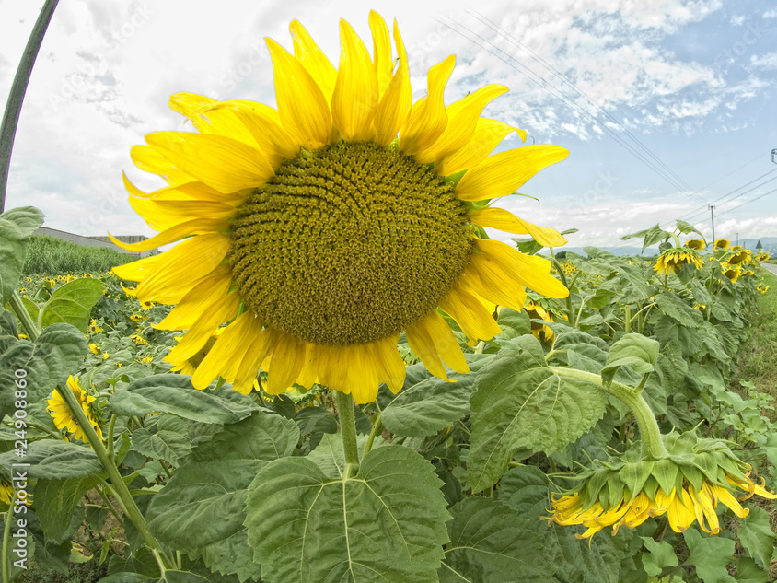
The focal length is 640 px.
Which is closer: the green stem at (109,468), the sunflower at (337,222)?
the sunflower
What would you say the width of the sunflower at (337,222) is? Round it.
27 cm
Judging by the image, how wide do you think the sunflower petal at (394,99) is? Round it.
2 cm
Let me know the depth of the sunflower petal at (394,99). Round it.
44 cm
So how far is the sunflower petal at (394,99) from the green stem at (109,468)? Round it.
43 cm
